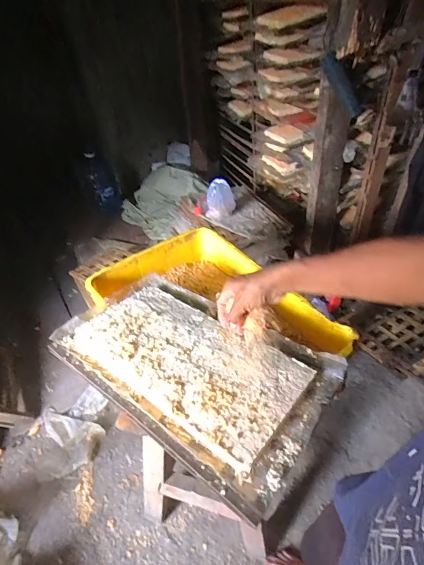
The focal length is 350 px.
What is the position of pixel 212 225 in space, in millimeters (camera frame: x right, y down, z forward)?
(1, -250, 1536)

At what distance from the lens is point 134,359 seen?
0.687 m

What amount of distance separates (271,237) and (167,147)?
1525mm

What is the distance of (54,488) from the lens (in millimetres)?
1300

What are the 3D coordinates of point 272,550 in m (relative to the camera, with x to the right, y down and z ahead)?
(0.197, 0.871, 1.141)

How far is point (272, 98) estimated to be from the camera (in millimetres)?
1719

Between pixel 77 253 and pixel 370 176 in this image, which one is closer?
pixel 370 176

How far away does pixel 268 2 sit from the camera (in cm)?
156.4

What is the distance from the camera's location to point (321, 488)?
1.261 m

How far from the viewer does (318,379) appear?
25.93 inches

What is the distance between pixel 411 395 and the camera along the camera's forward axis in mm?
1490

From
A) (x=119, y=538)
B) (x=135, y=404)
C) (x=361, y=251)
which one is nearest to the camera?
(x=361, y=251)

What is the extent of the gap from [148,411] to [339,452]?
1.024 m

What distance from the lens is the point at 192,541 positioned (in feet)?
3.813

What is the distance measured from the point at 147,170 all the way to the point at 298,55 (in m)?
1.414

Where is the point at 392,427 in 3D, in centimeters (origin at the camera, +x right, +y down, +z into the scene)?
(72.2, 57.8, 140.1)

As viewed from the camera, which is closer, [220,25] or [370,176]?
[370,176]

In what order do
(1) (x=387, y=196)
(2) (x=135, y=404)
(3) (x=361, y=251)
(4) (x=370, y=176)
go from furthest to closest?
(1) (x=387, y=196) → (4) (x=370, y=176) → (2) (x=135, y=404) → (3) (x=361, y=251)

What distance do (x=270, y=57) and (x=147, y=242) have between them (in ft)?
3.909

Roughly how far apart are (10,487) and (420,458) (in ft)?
4.867

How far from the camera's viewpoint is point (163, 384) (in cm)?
64.6

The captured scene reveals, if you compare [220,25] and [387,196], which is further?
[220,25]

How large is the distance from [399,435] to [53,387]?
1495mm
